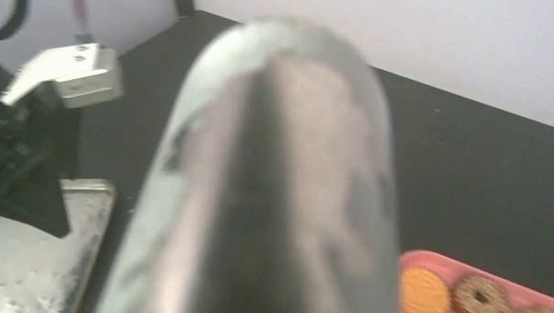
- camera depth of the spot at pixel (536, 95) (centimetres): 53.1
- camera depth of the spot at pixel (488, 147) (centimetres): 49.9
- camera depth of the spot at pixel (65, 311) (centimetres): 35.3
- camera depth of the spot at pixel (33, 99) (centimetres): 25.6
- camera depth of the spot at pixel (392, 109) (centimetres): 55.4
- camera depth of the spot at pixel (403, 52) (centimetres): 60.3
